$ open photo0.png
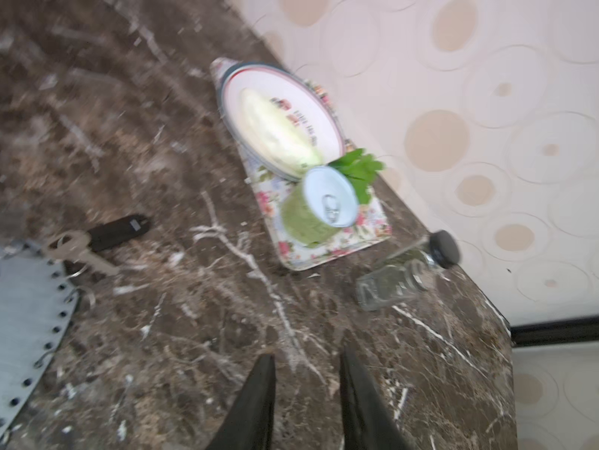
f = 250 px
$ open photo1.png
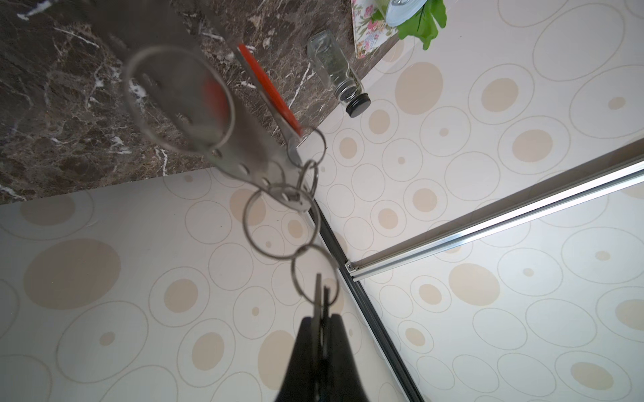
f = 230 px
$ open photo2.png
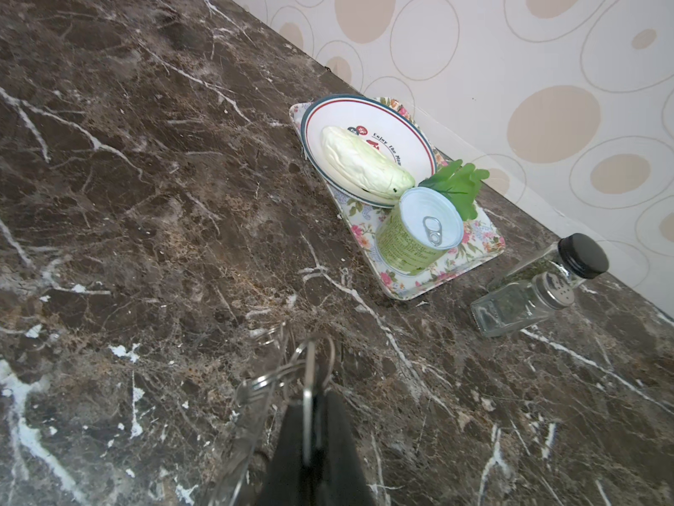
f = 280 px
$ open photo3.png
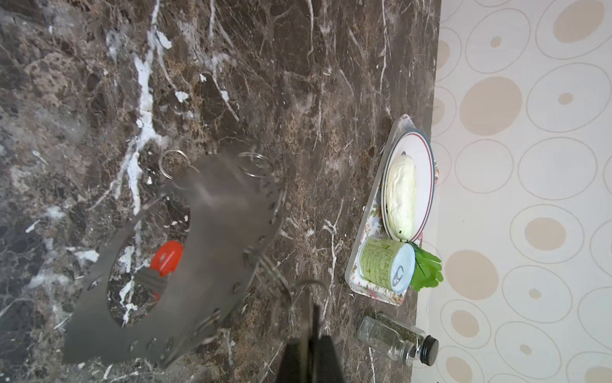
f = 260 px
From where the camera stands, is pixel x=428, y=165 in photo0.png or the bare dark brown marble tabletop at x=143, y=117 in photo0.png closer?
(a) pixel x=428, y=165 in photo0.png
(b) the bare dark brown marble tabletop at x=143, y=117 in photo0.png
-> b
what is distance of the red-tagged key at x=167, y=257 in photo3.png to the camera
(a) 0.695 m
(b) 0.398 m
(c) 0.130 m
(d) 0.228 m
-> d
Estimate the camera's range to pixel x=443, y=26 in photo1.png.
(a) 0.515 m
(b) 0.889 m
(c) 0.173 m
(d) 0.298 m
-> d
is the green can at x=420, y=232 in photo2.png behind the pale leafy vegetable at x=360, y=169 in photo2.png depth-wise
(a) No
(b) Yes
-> a
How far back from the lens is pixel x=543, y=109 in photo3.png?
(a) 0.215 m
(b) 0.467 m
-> b
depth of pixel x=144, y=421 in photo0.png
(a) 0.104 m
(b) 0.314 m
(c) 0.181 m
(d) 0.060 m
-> c
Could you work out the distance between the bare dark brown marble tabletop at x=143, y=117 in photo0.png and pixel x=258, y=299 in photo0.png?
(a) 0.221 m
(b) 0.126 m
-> a
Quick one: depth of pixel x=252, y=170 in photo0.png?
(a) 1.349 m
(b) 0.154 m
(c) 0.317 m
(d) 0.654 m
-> c
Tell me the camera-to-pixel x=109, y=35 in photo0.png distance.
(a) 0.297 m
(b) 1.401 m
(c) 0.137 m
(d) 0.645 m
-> a
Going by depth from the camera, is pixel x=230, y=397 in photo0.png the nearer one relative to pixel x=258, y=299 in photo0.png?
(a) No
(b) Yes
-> b
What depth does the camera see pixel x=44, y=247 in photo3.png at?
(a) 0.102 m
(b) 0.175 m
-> b
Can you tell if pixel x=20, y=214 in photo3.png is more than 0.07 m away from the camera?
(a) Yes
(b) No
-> a
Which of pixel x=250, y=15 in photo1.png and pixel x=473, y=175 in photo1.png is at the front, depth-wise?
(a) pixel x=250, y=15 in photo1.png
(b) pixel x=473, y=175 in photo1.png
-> a
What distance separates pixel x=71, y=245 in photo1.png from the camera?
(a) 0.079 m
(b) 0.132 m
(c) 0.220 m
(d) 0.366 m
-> d
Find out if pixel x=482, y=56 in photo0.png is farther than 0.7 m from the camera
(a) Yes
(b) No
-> b
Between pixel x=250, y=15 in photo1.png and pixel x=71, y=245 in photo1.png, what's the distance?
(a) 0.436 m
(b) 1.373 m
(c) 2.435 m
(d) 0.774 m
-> a
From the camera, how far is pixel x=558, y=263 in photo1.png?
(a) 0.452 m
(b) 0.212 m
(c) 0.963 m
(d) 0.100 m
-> a
